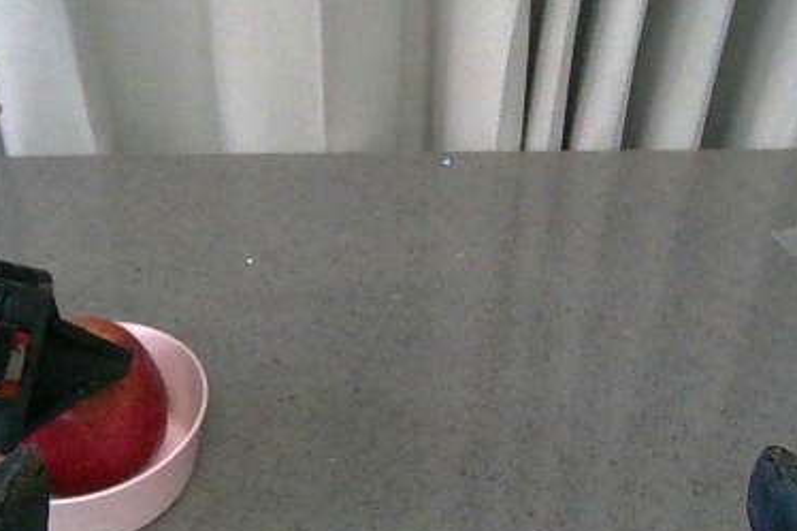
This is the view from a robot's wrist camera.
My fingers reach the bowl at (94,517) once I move 4.2 inches left, 7.5 inches down and 7.0 inches forward.
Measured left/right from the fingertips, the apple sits 4.2 inches left.
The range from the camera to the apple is 14.1 inches.
